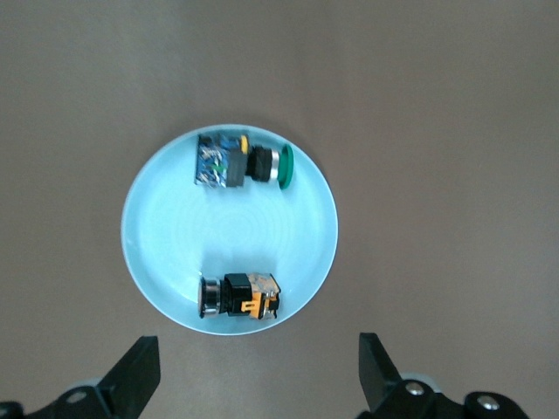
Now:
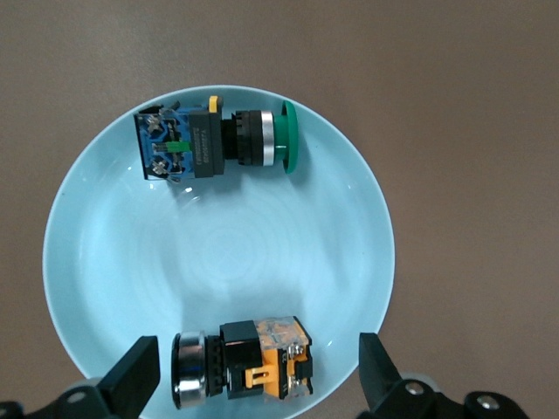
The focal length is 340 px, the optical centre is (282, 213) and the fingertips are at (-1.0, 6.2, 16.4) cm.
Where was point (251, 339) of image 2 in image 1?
[246, 285]
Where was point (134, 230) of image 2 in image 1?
[178, 209]
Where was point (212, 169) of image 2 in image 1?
[236, 183]
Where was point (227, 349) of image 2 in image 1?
[232, 290]
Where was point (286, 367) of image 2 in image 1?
[264, 303]
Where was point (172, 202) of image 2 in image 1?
[204, 194]
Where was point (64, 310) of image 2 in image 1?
[131, 254]
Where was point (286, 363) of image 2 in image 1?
[265, 301]
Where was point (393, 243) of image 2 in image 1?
[337, 239]
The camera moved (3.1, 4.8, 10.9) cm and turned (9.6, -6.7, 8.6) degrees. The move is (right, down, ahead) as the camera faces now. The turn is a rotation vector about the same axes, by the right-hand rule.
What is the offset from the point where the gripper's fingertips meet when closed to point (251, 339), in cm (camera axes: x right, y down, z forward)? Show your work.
Same point in image 1: (246, 285)
Lens distortion: small
Corrected for the turn = (246, 285) rotated by (-9.6, 6.7, -8.6) degrees = (301, 349)
Parallax in x = 301 − 251 = 50 px
Pixels from centre = 301 − 282 = 19 px
Depth = (focal length × move right − pixels from centre × move ahead) ÷ parallax = (340 × 3.1 − 19 × 10.9) ÷ 50 = (1054 − 207.1) ÷ 50 = 846.9 ÷ 50 = 16.9 cm
Right of the camera = (x − centre x) × depth ÷ focal length = (251 − 282) × 16.9 ÷ 340 = -1.5 cm
Down from the camera = (y − centre y) × depth ÷ focal length = (339 − 213) × 16.9 ÷ 340 = 6.3 cm
Offset = (right, down, depth) − fingertips = (-1.5, 6.3, 16.9) − (-1.0, 6.2, 16.4) = (-0.5, 0.1, 0.5) cm
Between the fingers? yes
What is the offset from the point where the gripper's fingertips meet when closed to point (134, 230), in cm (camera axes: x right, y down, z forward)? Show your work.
Same point in image 1: (178, 209)
Lens distortion: small
Corrected for the turn = (178, 209) rotated by (-9.6, 6.7, -8.6) degrees = (224, 278)
Parallax in x = 224 − 134 = 90 px
Pixels from centre = 224 − 282 = -58 px
Depth = (focal length × move right − pixels from centre × move ahead) ÷ parallax = (340 × 3.1 − (-58) × 10.9) ÷ 90 = (1054 − (-632.2)) ÷ 90 = 1686.2 ÷ 90 = 18.7 cm
Right of the camera = (x − centre x) × depth ÷ focal length = (134 − 282) × 18.7 ÷ 340 = -8.1 cm
Down from the camera = (y − centre y) × depth ÷ focal length = (230 − 213) × 18.7 ÷ 340 = 0.9 cm
Offset = (right, down, depth) − fingertips = (-8.1, 0.9, 18.7) − (-1.0, 6.2, 16.4) = (-7.1, -5.3, 2.3) cm
Between the fingers? no
